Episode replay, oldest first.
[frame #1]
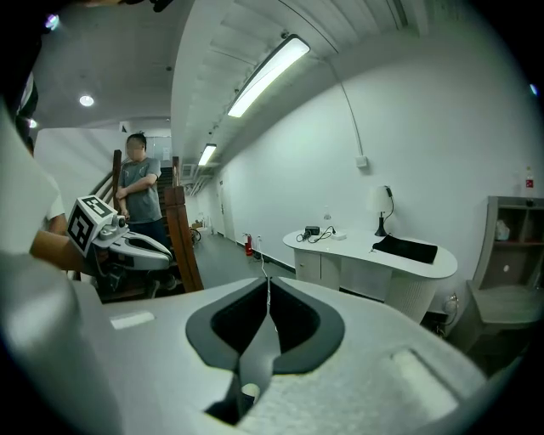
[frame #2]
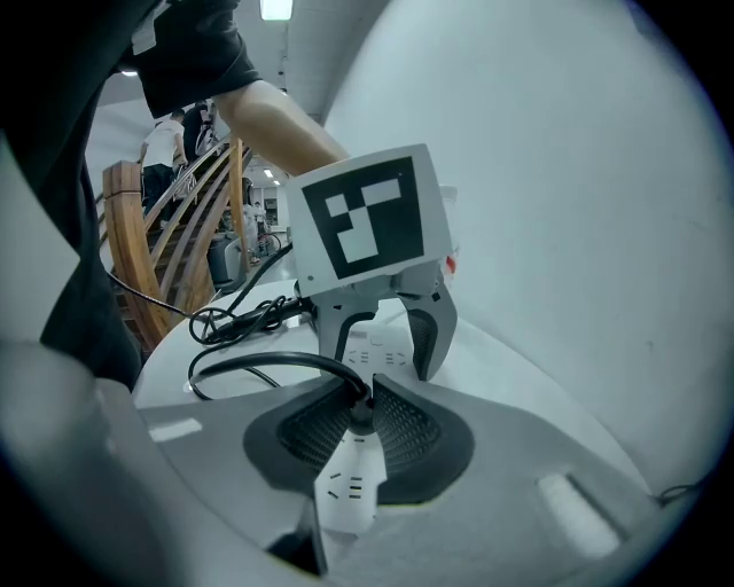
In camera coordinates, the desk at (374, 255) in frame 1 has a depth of 2 ft.
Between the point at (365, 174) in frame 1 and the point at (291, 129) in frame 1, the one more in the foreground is the point at (365, 174) in frame 1.
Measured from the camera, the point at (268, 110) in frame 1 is 6 ft away.
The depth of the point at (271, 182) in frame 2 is 12 ft.
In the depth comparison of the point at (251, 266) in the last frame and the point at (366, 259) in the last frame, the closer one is the point at (366, 259) in the last frame.
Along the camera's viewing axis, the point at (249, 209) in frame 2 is 8 ft out.
